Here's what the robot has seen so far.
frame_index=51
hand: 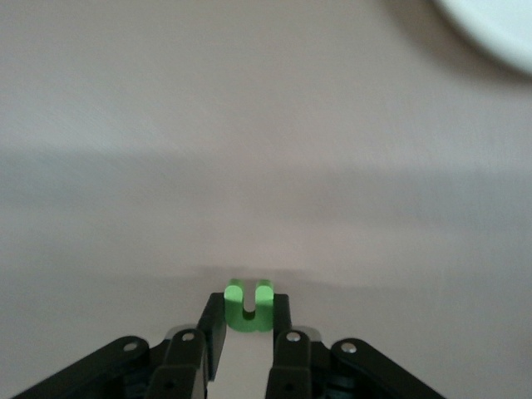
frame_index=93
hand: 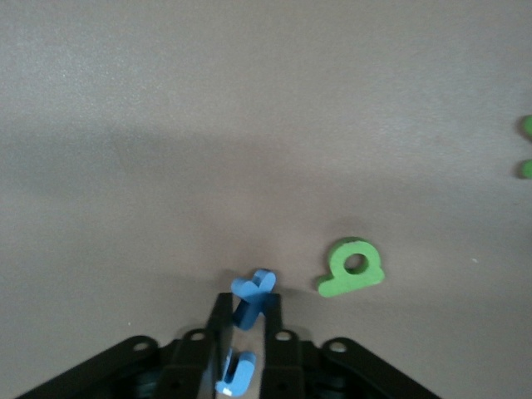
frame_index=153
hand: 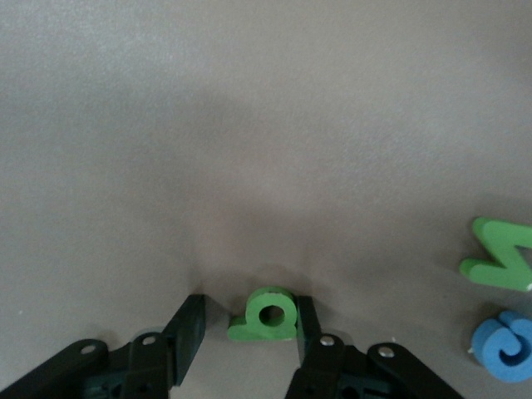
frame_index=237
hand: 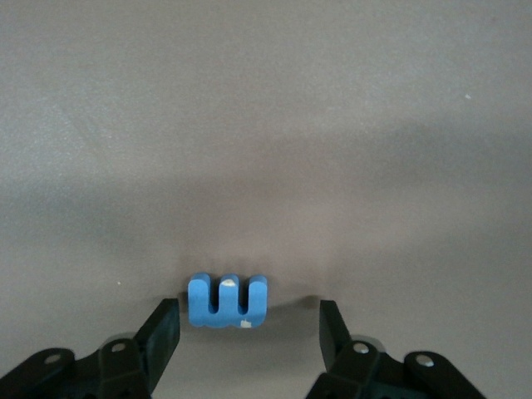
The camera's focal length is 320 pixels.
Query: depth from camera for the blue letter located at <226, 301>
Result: 0.145 m
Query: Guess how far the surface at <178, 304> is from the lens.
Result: 0.154 m
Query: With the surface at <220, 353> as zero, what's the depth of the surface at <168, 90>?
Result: -0.023 m
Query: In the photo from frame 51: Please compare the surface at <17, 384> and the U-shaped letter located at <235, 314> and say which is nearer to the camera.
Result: the U-shaped letter located at <235, 314>
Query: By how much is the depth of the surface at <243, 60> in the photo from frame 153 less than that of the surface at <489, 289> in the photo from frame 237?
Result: 0.022 m
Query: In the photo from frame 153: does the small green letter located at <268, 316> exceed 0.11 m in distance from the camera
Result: yes
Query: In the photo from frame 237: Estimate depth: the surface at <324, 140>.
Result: 0.141 m
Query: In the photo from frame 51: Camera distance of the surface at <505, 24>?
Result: 0.149 m
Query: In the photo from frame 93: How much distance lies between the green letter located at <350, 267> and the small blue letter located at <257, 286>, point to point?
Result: 0.047 m
